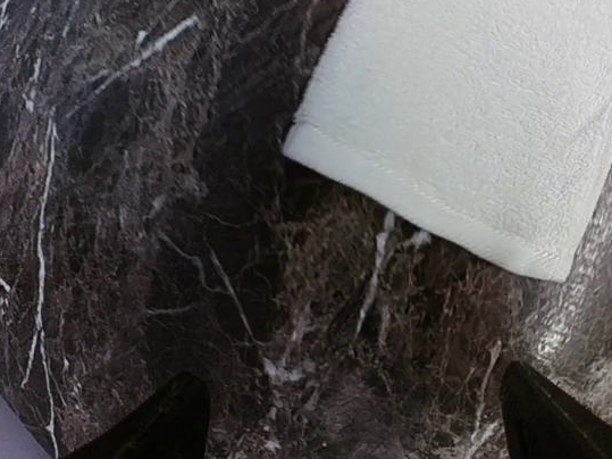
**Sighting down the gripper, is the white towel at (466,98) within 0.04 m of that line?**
Nope.

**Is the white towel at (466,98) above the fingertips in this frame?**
Yep.

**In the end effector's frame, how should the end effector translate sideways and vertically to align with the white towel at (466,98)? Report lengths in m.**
0.04 m to the right, 0.06 m up.

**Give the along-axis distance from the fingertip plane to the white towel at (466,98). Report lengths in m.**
0.08 m.

